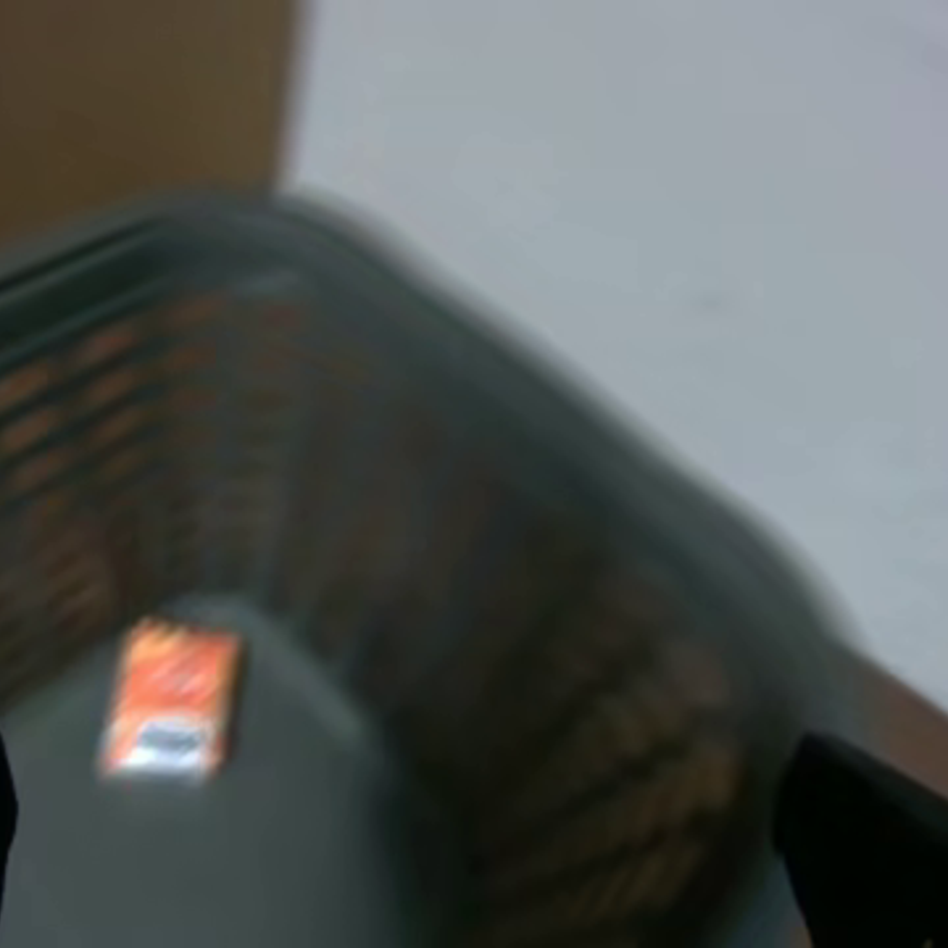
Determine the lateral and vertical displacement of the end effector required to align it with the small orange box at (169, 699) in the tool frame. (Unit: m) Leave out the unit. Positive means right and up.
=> [-0.113, -0.225]
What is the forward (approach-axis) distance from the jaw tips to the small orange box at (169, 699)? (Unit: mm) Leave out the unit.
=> 273
